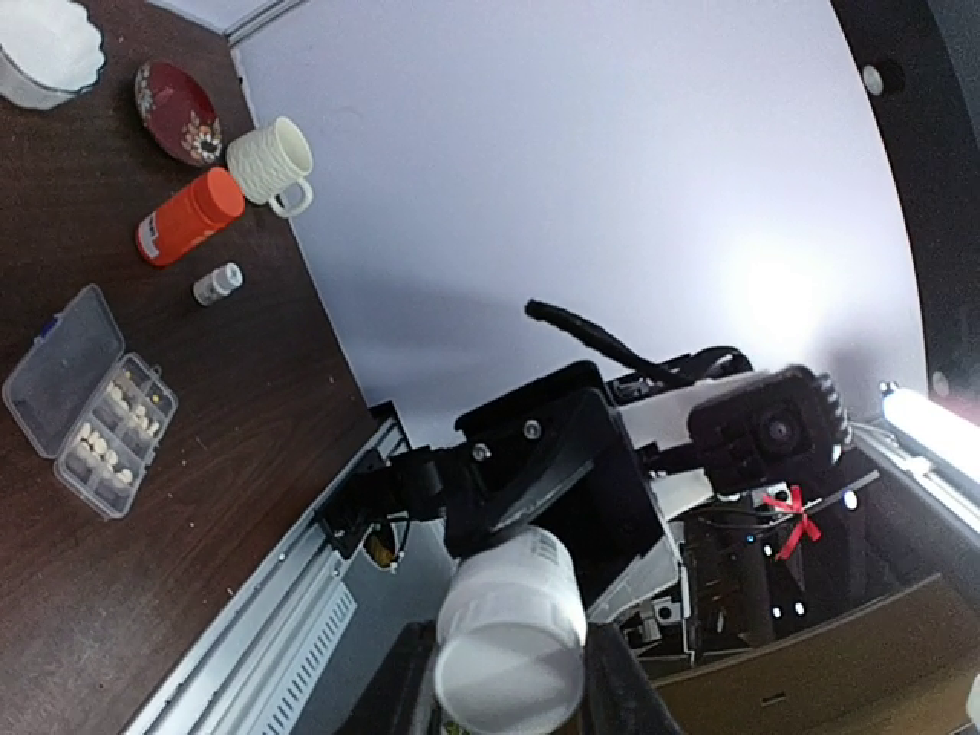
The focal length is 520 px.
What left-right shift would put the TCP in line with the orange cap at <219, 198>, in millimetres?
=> Left by 252 mm
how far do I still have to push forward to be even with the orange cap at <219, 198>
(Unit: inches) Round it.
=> 14 in
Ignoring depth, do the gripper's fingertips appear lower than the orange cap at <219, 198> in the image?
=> Yes
